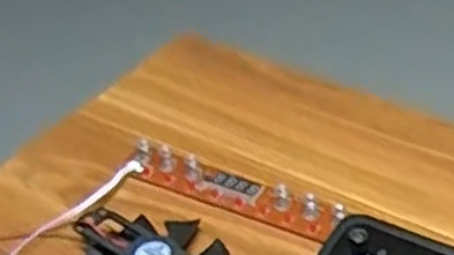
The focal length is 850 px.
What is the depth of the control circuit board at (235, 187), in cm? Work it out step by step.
Edges: (131, 153), (339, 224)
True size ≈ 17.5 cm
Size in the image = sqrt((339 - 131)^2 + (224 - 153)^2) = 220 px
Distance = focal length * true size / size in the image = 850 * 17.5 / 220 = 67.6 cm
